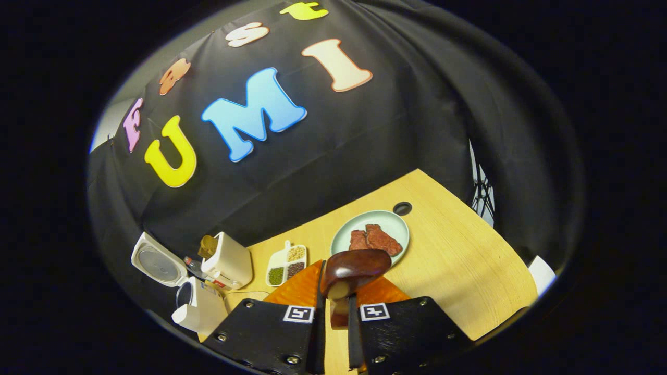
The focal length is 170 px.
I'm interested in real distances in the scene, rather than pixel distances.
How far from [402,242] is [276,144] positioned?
52.9cm

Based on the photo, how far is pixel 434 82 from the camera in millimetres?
391

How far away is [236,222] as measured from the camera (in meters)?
0.650

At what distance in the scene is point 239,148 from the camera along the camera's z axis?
1.738 feet

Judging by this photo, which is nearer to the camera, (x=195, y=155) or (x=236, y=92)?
(x=236, y=92)

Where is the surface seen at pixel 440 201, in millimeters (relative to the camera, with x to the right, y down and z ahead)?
(285, 30, 382)

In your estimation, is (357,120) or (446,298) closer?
(446,298)

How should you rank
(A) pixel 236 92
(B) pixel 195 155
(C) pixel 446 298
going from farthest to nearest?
(B) pixel 195 155, (A) pixel 236 92, (C) pixel 446 298

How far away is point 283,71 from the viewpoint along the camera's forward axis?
1.392 ft

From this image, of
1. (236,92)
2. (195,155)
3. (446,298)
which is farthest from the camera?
(195,155)

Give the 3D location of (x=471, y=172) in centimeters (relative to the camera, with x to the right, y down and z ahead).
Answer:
(59.8, -9.5, 53.8)

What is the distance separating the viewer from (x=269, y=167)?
581 millimetres

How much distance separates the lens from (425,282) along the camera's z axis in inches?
9.58

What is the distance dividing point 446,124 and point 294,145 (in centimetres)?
58.0

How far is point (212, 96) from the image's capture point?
0.402 metres

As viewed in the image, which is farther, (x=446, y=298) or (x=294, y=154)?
(x=294, y=154)

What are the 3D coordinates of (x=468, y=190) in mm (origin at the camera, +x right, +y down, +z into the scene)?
(623, -8, 585)

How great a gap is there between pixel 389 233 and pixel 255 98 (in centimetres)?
65.0

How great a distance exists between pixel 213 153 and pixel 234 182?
0.159 metres

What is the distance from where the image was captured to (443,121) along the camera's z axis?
0.468m

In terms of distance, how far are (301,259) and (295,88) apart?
0.637 meters

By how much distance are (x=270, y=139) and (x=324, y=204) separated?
1.180 ft

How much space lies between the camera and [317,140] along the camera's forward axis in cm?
56.3
